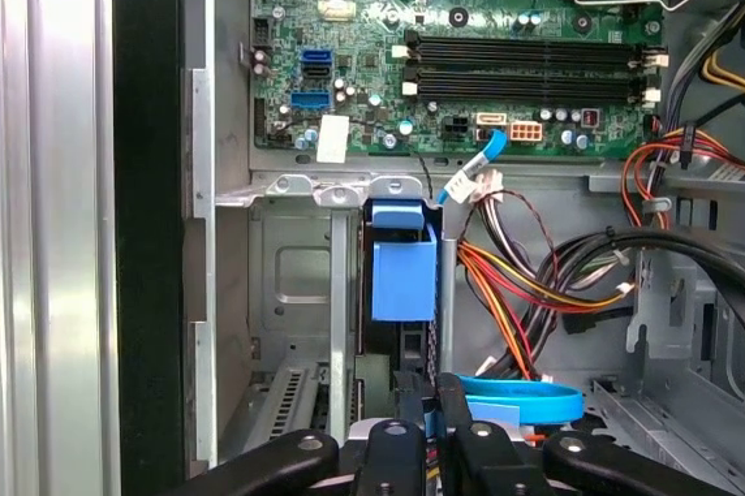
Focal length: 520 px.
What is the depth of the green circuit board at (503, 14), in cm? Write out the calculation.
Real size ≈ 24.2 cm
Edge pixels: (253, 10), (660, 18)
Size in the image = √((660 - 253)² + (18 - 10)²) = 407 px
Depth = focal length × real size / size in the image = 520 × 24.2 / 407 = 30.9 cm
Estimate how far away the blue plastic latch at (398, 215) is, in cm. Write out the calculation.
Real size ≈ 1.6 cm
Edge pixels: (371, 215), (423, 215)
Size in the image = 423 - 371 = 52 px
Depth = focal length × real size / size in the image = 520 × 1.6 / 52 = 16.0 cm
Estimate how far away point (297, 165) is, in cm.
30.9
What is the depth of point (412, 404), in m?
0.139
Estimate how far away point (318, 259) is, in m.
0.322
